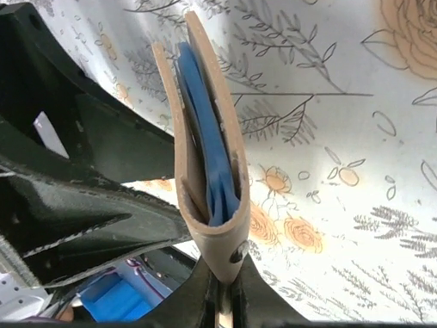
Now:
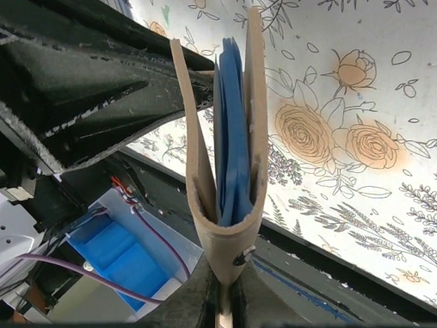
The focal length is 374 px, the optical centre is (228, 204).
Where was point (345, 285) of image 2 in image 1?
out of view
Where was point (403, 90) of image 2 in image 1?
[311, 197]
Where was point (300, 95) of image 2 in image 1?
hidden
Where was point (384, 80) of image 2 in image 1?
[298, 189]
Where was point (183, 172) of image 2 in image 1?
hidden
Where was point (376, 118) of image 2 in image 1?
[300, 215]
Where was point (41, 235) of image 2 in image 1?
[50, 297]
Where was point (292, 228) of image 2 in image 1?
hidden
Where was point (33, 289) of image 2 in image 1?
out of view
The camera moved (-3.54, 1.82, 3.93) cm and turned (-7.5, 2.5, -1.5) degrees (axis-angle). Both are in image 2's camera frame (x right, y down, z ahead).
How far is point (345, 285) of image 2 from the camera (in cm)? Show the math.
Same point in image 1: out of view, so can't triangulate
Depth by eye ≈ 29.7 cm
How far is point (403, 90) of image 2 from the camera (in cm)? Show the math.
Same point in image 1: (311, 197)
Lens distortion: small
With the camera's turn undone = (311, 197) rotated by (7.5, -2.5, 1.5) degrees = (296, 150)
Parallax in x = 296 − 403 = -107 px
Pixels from centre = 296 − 228 = 68 px
Depth = (focal length × move right − pixels from centre × move ahead) ÷ parallax = (374 × (-3.54) − 68 × 3.93) ÷ (-107) = (-1323.96 − 267.24) ÷ (-107) = -1591.2 ÷ (-107) = 14.9 cm
